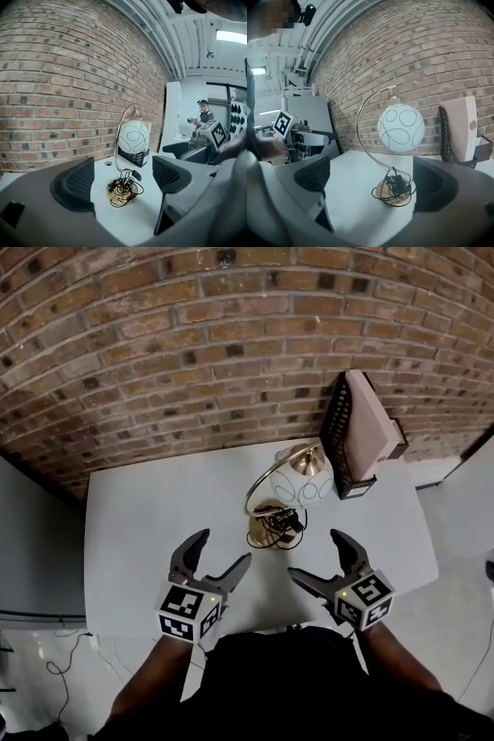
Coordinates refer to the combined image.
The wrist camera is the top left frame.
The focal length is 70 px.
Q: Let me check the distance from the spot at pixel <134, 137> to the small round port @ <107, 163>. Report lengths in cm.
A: approx. 39.4 cm
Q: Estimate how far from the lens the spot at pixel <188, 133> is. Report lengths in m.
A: approx. 1.799 m
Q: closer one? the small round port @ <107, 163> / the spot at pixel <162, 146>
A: the small round port @ <107, 163>
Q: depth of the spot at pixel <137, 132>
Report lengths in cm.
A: approx. 23.9 cm
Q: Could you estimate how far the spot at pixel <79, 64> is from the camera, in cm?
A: approx. 31.7 cm
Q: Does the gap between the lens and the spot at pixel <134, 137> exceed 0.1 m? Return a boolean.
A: true
